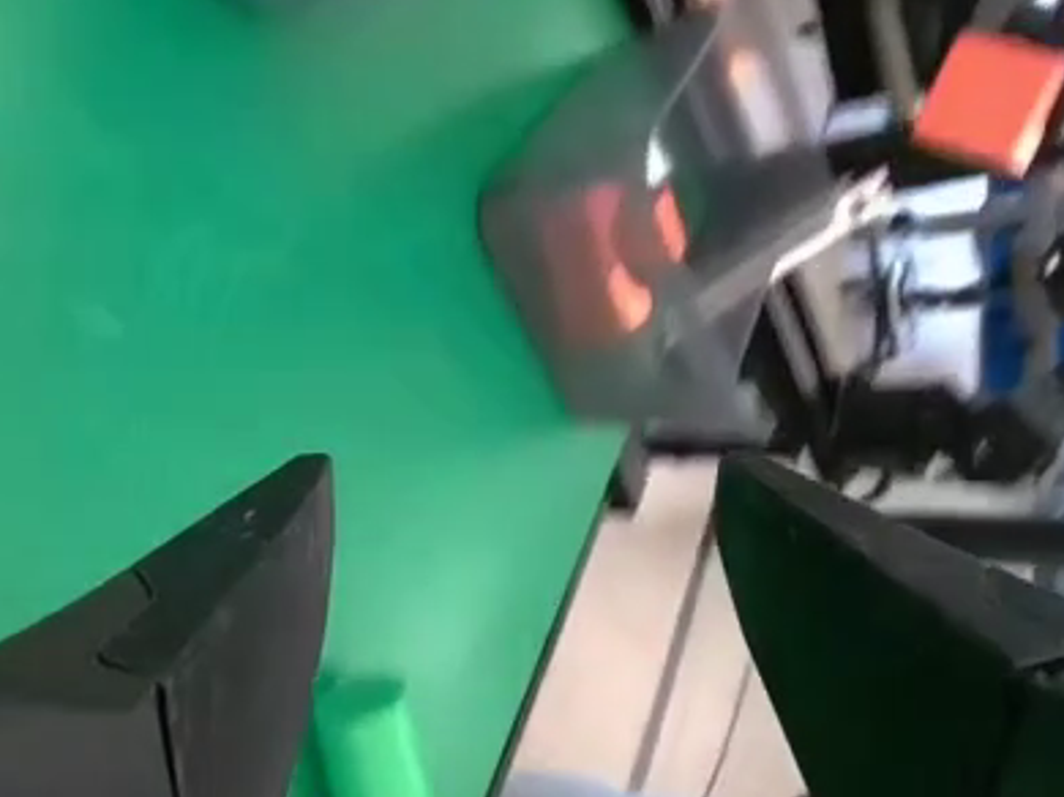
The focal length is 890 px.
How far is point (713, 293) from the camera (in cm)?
46.8
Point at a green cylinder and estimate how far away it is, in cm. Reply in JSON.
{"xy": [369, 749], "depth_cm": 24.9}
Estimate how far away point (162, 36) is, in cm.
24.8
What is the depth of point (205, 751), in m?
0.065
